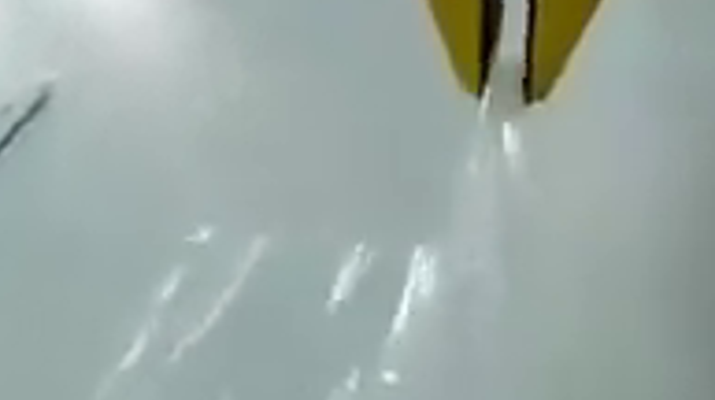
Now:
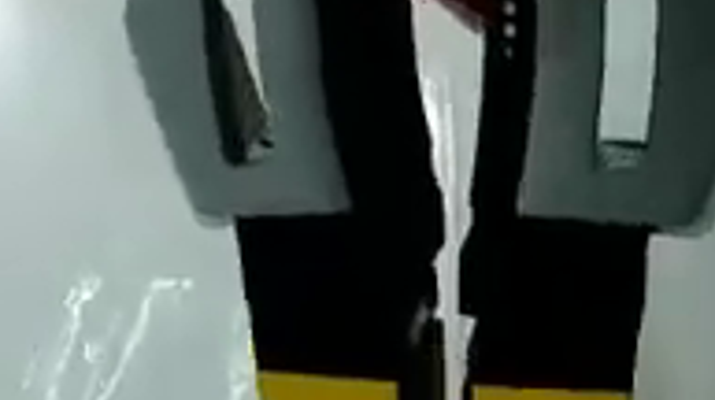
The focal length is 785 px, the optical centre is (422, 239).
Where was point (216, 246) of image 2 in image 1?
[350, 210]
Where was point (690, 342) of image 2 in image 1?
out of view
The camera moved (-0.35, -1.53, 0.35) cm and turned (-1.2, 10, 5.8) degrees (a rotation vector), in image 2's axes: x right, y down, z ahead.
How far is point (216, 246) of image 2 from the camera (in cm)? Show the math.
In image 1: (350, 210)
Lens distortion: small
Without the rotation = (350, 210) rotated by (1.2, -10, -5.8) degrees = (205, 207)
Parallax in y = 207 - 246 = -39 px
Pixels from centre = 207 - 239 = -32 px
Depth = (focal length * move down - pixels from centre * move ahead) / parallax = (785 * (-1.53) - (-32) * 0.35) / (-39) = (-1201.05 - (-11.2)) / (-39) = -1189.85 / (-39) = 30.5 cm
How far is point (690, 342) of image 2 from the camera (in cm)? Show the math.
In image 1: out of view, so can't triangulate
Estimated depth: about 22.8 cm
